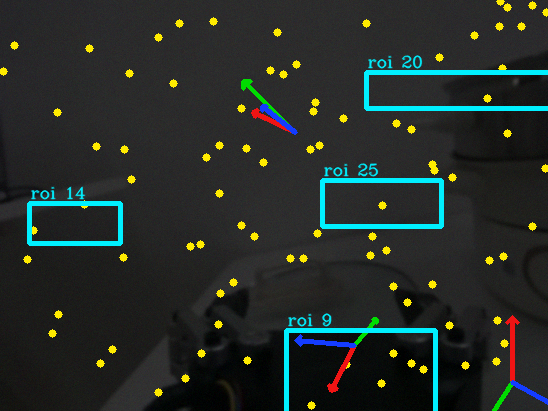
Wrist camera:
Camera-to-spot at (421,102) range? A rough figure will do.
638 mm

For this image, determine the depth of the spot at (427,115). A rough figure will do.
639 mm

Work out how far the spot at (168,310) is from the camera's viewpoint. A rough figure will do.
854 mm

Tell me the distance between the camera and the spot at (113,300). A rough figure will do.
882 mm

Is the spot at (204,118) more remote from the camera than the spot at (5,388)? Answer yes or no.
no

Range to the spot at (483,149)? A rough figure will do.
307 mm

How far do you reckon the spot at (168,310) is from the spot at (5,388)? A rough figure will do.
562 mm

